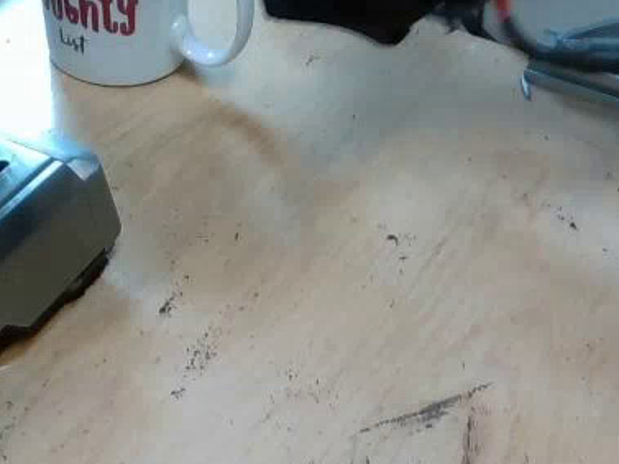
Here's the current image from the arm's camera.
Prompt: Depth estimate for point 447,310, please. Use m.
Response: 0.45 m.

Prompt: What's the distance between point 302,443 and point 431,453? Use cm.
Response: About 5 cm, straight-line.

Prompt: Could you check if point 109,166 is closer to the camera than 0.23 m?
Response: no

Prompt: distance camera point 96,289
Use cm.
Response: Roughly 43 cm from the viewpoint.

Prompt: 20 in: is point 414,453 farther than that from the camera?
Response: no

